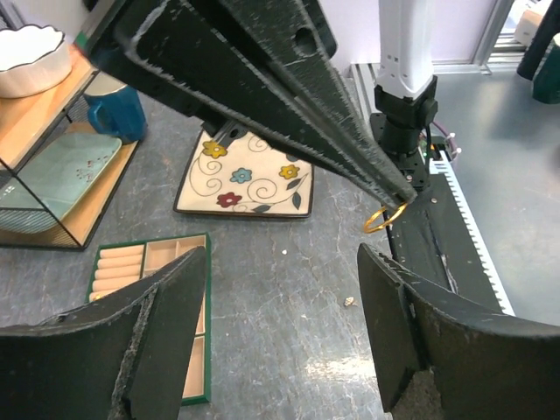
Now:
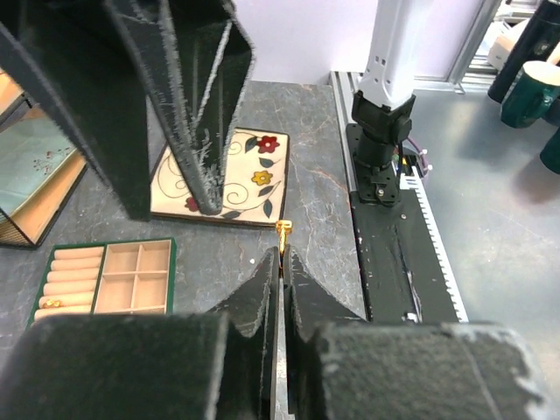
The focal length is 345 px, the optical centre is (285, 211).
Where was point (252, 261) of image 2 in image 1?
[284, 251]
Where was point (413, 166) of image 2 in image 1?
[441, 151]
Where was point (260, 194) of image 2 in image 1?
[288, 187]
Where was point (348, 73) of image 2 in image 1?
[369, 64]
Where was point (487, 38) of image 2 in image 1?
[513, 14]
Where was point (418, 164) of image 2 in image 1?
[446, 149]
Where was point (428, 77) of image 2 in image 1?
[452, 61]
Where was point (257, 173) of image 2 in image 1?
[284, 168]
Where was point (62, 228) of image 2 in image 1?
[105, 231]
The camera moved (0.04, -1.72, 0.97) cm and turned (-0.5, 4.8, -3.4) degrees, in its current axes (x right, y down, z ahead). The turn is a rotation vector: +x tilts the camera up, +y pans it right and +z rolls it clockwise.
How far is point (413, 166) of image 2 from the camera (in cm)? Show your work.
Match in image 1: (441, 151)
Lens distortion: small
Without the rotation = (441, 151) rotated by (0.5, -4.8, 3.4) degrees = (411, 158)
Disparity in y = 158 − 166 = -8 px, too small to triangulate
Depth by eye ≈ 62.0 cm
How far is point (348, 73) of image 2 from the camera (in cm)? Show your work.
Match in image 1: (369, 64)
Lens distortion: small
Without the rotation = (369, 64) rotated by (0.5, -4.8, 3.4) degrees = (348, 67)
Disparity in y = 67 − 73 = -6 px, too small to triangulate
Depth by eye ≈ 80.9 cm
